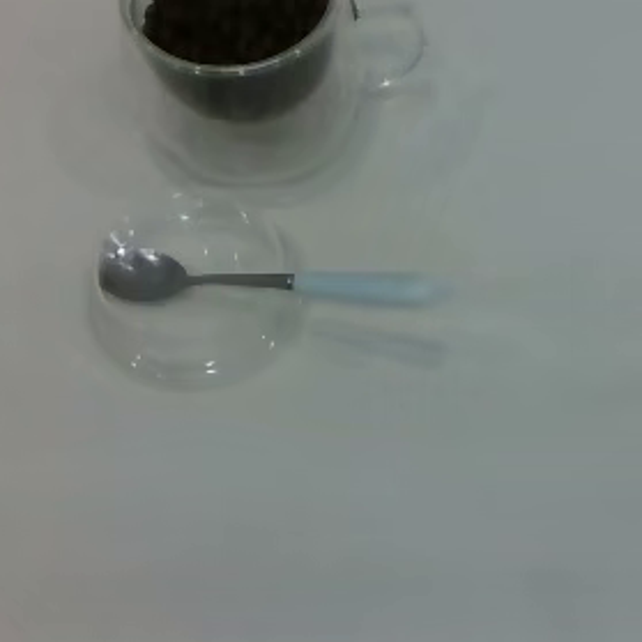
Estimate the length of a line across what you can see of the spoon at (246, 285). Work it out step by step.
True size ≈ 13.4 cm
Endpoints: (101, 272), (433, 303)
Size in pixels = √((433 − 101)² + (303 − 272)²) = 333 px
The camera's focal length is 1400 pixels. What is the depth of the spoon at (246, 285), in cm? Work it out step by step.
Depth = focal length × true size ÷ size in pixels = 1400 × 13.4 ÷ 333 = 56.3 cm
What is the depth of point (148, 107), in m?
0.623
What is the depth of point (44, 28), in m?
0.648
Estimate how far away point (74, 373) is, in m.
0.547
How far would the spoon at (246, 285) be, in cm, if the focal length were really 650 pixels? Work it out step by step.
Depth = focal length × true size ÷ size in pixels = 650 × 13.4 ÷ 333 = 26.2 cm
